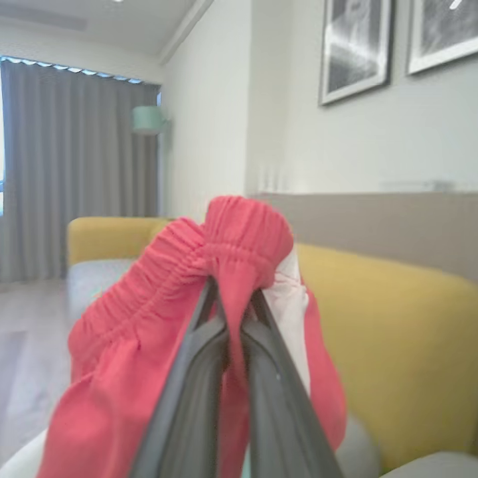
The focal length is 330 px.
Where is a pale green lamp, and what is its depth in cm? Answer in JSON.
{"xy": [148, 120], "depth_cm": 293.2}
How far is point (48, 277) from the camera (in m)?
3.210
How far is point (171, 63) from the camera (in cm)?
311.0
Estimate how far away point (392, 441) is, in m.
0.724
